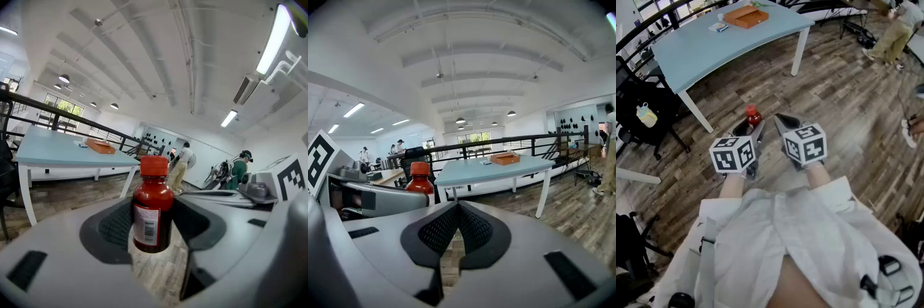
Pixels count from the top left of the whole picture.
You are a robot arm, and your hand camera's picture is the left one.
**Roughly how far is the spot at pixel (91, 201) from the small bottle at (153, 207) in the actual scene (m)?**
1.43 m

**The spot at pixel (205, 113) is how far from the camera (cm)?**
392 cm

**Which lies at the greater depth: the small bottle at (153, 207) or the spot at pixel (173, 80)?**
The spot at pixel (173, 80)

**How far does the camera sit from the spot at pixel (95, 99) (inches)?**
204 in

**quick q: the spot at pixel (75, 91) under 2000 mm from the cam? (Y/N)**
N

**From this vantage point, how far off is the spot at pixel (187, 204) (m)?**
0.07 m

